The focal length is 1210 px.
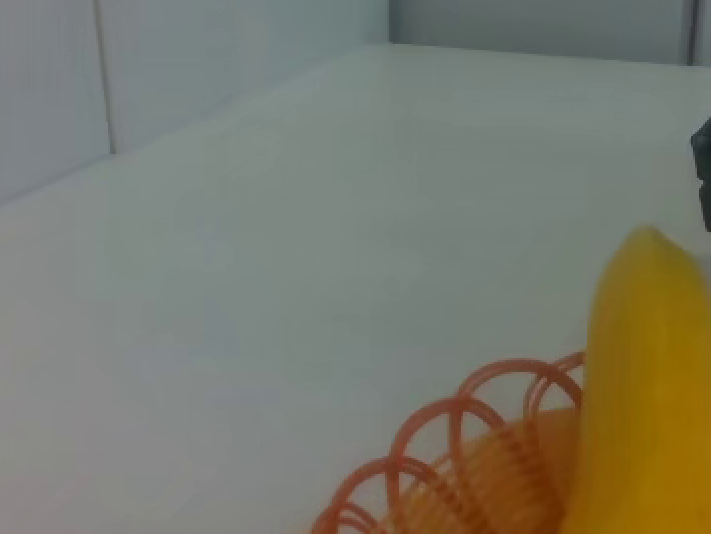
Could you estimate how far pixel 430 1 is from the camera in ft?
3.474

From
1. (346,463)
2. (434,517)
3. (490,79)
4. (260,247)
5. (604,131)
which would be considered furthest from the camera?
(490,79)

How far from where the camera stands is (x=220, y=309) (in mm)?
539

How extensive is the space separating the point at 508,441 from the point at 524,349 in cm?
17.3

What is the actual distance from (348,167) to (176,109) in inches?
5.84

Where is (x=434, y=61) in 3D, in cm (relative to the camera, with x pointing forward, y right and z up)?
(97.4, 6.4, 16.6)

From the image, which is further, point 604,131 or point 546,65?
point 546,65

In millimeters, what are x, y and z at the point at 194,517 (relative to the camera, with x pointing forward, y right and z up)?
(392, -51, -79)

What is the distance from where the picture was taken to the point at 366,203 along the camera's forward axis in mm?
660

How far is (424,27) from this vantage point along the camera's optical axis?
1.070m

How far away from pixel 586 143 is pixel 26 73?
33.5 cm

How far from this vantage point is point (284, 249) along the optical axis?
602mm

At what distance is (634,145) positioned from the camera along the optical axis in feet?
2.441

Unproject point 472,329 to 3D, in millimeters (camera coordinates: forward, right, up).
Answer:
(513, 49, -26)

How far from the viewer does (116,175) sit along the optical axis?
2.374 feet

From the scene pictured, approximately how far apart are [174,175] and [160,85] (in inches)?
3.58

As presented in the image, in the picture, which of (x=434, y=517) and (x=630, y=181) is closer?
(x=434, y=517)

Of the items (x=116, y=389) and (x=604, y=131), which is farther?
(x=604, y=131)

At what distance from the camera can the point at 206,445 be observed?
1.419 feet

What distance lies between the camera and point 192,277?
0.573 m

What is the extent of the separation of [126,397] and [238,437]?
0.182ft

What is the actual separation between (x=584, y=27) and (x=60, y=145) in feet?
1.588

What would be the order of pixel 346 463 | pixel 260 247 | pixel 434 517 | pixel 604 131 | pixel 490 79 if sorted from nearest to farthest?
1. pixel 434 517
2. pixel 346 463
3. pixel 260 247
4. pixel 604 131
5. pixel 490 79
